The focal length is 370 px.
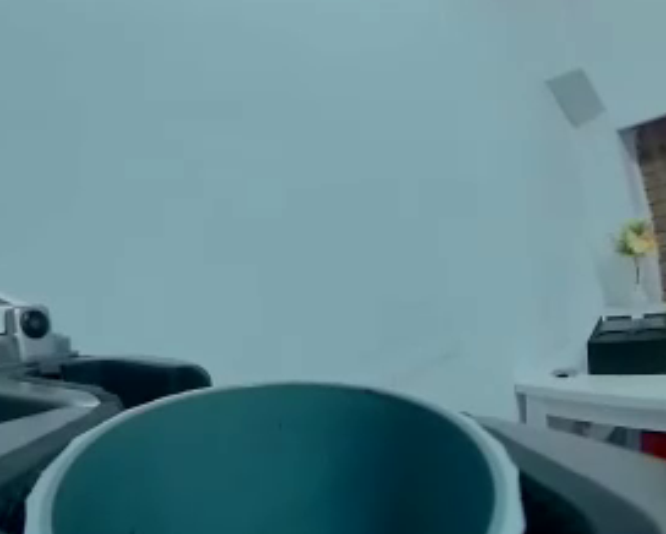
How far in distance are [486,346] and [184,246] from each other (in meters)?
0.667

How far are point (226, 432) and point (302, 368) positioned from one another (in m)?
0.472

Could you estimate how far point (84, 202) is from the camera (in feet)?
1.294

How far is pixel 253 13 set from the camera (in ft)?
1.786

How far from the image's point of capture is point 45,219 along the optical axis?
36.7 cm

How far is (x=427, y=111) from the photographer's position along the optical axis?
764mm

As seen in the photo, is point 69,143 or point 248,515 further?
point 69,143

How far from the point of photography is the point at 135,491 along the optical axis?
0.076 m

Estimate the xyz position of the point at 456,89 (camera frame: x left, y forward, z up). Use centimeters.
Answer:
(-31.7, 84.1, 43.1)

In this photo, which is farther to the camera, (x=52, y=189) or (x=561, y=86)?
(x=561, y=86)

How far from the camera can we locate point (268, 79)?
55.2 cm

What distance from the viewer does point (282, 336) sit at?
53.7cm

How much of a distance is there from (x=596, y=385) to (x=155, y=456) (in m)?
0.952

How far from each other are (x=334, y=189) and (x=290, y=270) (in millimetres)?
160

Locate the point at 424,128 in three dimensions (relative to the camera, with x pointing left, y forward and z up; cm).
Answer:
(-20.2, 75.2, 29.1)

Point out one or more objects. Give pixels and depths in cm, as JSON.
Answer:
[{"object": "cup", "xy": [268, 513], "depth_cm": 9.6}]

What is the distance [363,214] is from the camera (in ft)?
2.094

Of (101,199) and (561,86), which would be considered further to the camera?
(561,86)
